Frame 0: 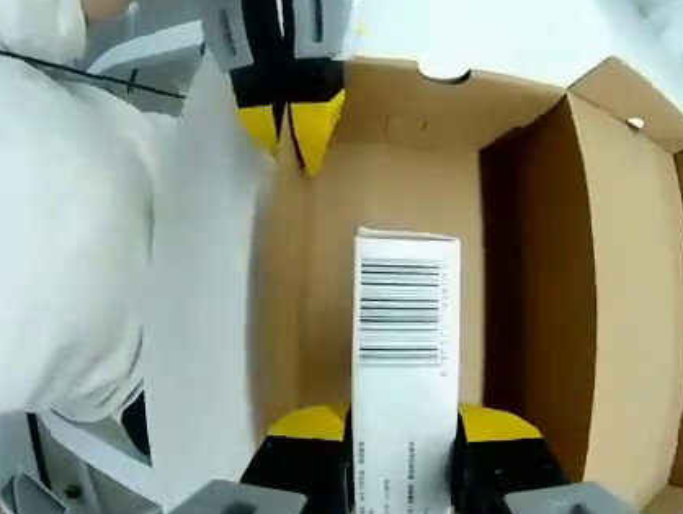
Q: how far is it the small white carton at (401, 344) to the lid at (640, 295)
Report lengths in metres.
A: 0.165 m.
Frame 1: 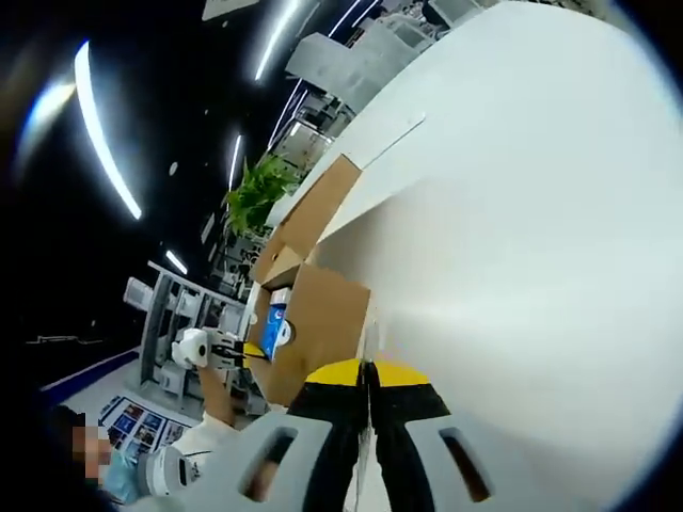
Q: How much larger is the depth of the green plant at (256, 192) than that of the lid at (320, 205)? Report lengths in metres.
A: 0.525 m.
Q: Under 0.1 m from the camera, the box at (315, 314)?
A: No.
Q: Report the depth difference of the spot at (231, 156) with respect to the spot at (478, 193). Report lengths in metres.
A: 3.787 m.
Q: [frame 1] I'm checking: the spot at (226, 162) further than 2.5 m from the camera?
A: Yes.
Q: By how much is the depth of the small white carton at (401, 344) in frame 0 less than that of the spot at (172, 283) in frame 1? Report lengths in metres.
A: 1.938 m.
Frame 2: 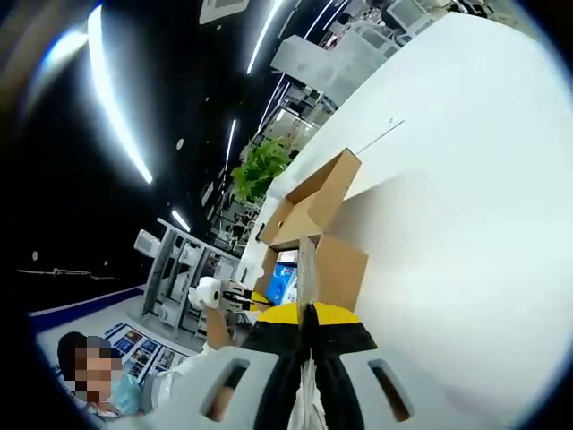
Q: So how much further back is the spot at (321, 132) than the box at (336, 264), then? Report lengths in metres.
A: 0.791 m.
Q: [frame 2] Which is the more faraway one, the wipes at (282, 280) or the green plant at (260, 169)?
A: The green plant.
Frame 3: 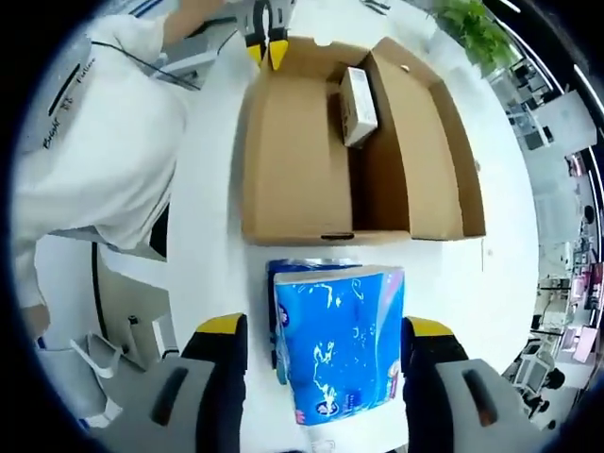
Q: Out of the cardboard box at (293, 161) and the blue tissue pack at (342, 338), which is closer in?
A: The blue tissue pack.
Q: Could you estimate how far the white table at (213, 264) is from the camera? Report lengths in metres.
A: 0.220 m.
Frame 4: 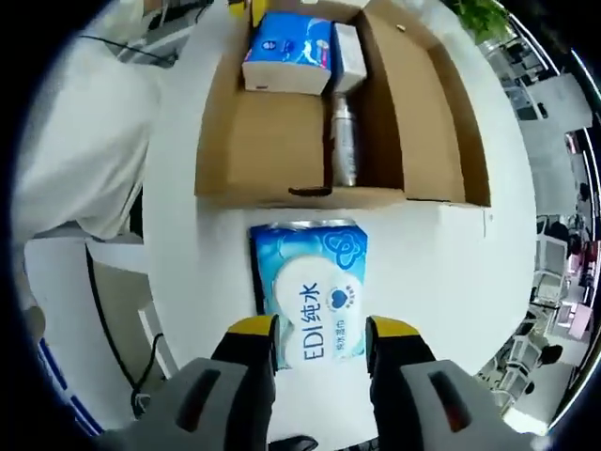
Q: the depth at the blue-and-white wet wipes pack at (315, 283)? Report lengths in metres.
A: 0.147 m.
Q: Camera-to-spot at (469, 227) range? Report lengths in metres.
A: 0.282 m.
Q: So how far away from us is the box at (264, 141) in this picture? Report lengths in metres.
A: 0.199 m.
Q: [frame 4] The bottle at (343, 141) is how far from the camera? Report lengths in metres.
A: 0.191 m.
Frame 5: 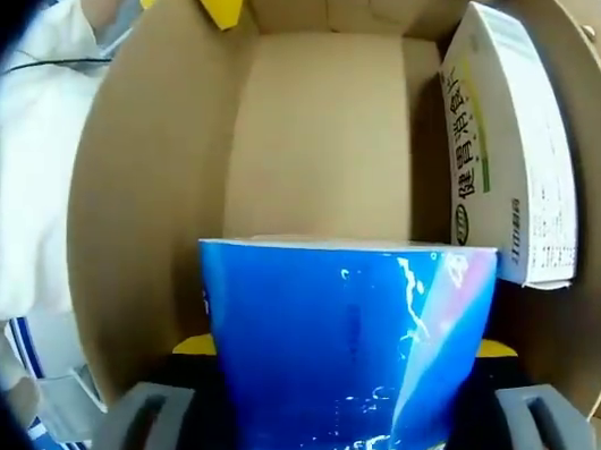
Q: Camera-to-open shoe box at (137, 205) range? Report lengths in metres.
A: 0.068 m.
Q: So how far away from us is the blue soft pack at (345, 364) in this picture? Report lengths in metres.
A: 0.056 m.
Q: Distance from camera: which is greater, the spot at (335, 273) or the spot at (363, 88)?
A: The spot at (363, 88).
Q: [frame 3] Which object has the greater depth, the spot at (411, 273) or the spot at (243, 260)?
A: The spot at (411, 273).
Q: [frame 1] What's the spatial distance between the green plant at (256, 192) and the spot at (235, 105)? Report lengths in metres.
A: 3.784 m.
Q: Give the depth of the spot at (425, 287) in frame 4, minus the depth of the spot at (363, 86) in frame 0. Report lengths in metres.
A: 0.080 m.
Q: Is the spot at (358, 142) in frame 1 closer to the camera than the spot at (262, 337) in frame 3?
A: No.
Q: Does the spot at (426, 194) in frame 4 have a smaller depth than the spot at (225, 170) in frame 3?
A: Yes.
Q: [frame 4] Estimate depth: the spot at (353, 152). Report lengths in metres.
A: 0.191 m.
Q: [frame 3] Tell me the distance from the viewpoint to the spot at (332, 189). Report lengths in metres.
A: 0.258 m.
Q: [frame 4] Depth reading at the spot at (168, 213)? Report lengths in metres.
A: 0.179 m.
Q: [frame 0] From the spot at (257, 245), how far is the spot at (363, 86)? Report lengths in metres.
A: 0.124 m.
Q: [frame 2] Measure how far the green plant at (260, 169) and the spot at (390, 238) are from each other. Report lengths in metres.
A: 0.727 m.
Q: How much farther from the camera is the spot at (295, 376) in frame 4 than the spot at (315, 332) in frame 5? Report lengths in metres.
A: 0.152 m.
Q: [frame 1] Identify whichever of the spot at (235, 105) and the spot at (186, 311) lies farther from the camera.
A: The spot at (235, 105).
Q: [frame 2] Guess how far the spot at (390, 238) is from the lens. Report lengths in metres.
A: 0.249 m.
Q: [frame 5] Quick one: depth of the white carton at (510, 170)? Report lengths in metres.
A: 0.051 m.
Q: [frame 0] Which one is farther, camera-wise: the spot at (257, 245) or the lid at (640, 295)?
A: The spot at (257, 245).
